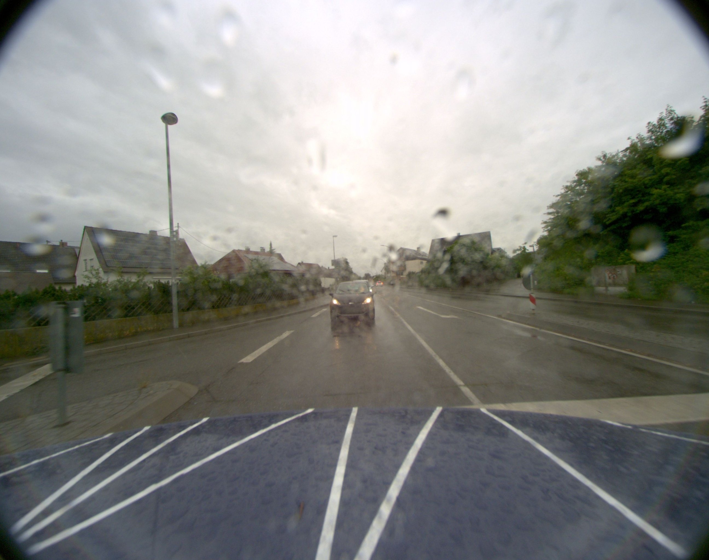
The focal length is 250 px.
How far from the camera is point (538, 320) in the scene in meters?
7.90

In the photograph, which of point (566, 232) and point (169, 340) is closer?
point (169, 340)

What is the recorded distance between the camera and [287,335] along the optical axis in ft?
25.6

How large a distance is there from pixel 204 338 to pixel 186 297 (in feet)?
9.06

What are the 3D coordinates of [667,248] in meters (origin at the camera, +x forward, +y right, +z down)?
(12.22, 15.31, -1.67)

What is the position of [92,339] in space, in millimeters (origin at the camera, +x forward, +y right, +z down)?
(8041, -8508, 1840)

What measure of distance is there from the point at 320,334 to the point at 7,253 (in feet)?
171

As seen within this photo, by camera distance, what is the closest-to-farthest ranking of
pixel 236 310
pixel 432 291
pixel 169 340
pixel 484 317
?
pixel 169 340, pixel 484 317, pixel 236 310, pixel 432 291

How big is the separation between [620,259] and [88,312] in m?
24.3

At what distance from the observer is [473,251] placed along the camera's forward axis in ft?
87.4

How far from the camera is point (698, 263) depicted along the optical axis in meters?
10.7

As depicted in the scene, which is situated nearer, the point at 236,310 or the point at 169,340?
the point at 169,340

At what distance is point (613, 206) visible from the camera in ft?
47.1

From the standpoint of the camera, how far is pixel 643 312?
9437 mm

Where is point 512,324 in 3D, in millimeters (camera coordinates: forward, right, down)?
(8108, 5091, 1348)

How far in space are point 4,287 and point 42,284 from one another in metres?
2.37

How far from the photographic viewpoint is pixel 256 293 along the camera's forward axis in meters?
13.1

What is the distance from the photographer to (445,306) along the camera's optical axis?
13.3 meters

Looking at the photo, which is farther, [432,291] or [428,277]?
[428,277]

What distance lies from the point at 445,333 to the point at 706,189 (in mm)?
14846

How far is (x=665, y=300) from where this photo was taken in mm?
10798

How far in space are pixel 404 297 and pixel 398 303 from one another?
18.4 ft

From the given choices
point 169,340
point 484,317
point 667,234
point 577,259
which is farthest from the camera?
point 577,259
